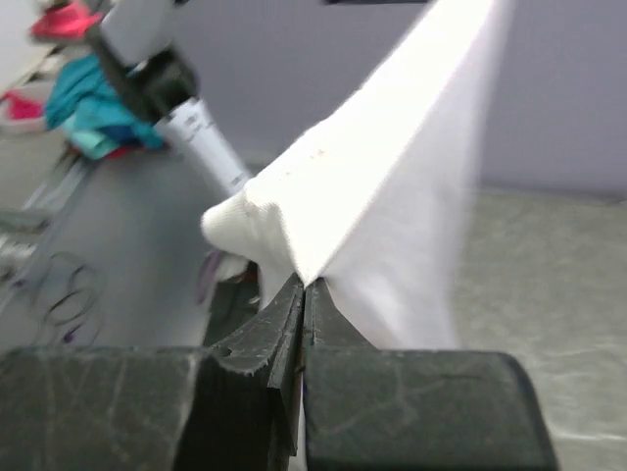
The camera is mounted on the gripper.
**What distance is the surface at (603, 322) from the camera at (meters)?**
0.666 meters

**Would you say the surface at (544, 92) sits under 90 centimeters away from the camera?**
Yes

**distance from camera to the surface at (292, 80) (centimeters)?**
74.7 centimeters

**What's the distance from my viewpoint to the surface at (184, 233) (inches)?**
30.5 inches

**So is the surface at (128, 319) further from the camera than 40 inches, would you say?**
No

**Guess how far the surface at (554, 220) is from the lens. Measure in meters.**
0.801 meters

